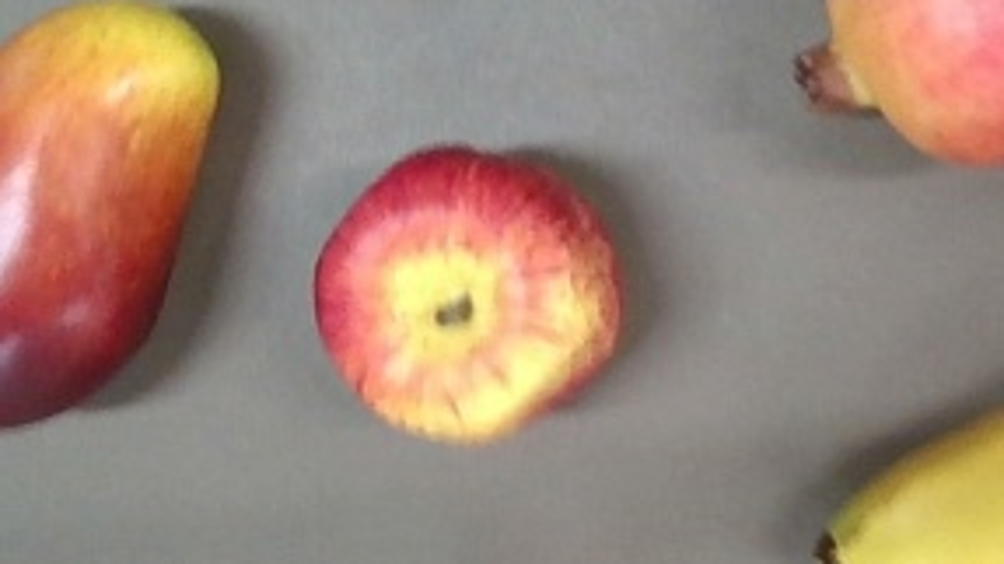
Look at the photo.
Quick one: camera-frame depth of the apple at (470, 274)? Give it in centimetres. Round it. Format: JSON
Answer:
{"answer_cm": 31}
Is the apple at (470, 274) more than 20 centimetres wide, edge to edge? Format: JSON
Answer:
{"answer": false}
